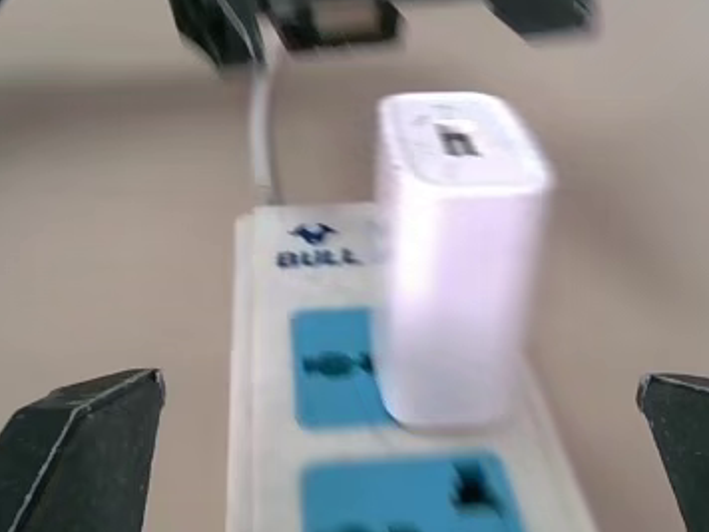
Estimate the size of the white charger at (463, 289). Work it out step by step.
True size ≈ 6.5 cm
Edge pixels: (461, 427), (466, 92)
Size in pixels = √((466 - 461)² + (427 - 92)²) = 335 px
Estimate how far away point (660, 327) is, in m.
0.225
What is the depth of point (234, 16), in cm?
17.9
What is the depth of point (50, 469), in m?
0.068
